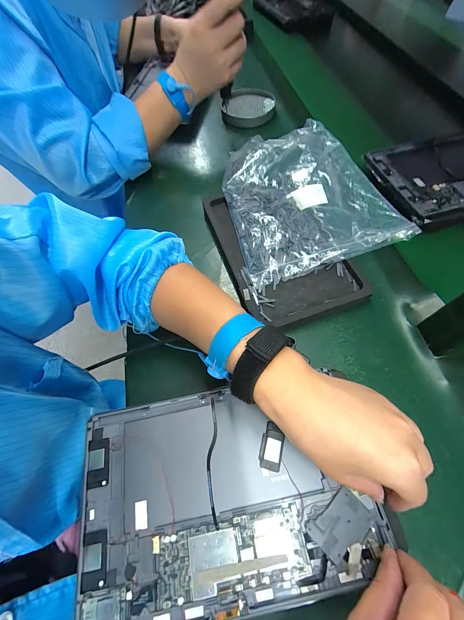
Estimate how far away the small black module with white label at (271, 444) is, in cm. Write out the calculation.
Endpoints: (274, 423), (266, 470)
True size ~ 4.5 cm
Size in the image = sqrt((274 - 266)**2 + (470 - 423)**2) = 48 px
Focal length ~ 260 px
Distance from the camera = focal length * true size / size in the image = 260 * 4.5 / 48 = 24.4 cm
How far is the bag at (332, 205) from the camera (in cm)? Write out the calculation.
Endpoints: (250, 283), (416, 225)
True size ~ 26.9 cm
Size in the image = sqrt((416 - 250)**2 + (283 - 225)**2) = 176 px
Distance from the camera = focal length * true size / size in the image = 260 * 26.9 / 176 = 39.7 cm
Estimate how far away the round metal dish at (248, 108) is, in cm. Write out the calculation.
Endpoints: (220, 108), (275, 108)
True size ~ 11.7 cm
Size in the image = 275 - 220 = 55 px
Distance from the camera = focal length * true size / size in the image = 260 * 11.7 / 55 = 55.3 cm
